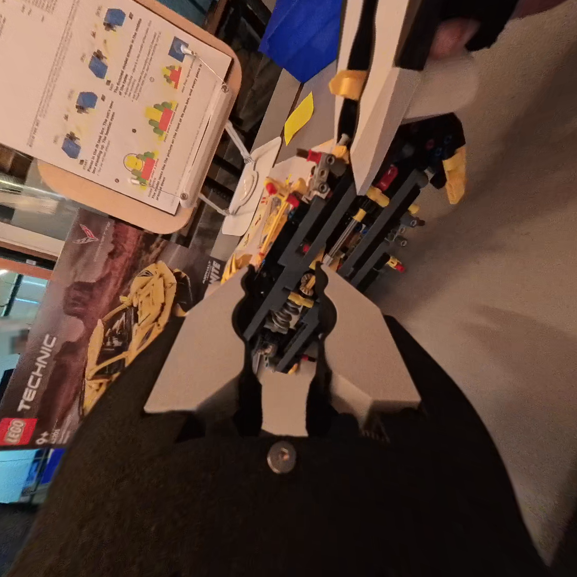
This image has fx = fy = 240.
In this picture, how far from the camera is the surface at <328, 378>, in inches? 2.8 in
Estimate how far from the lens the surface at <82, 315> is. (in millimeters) 398 mm
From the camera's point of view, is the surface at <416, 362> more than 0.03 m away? yep
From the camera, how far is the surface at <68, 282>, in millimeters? 388 mm
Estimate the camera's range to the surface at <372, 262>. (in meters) 0.190 m
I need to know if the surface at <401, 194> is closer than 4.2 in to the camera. nope
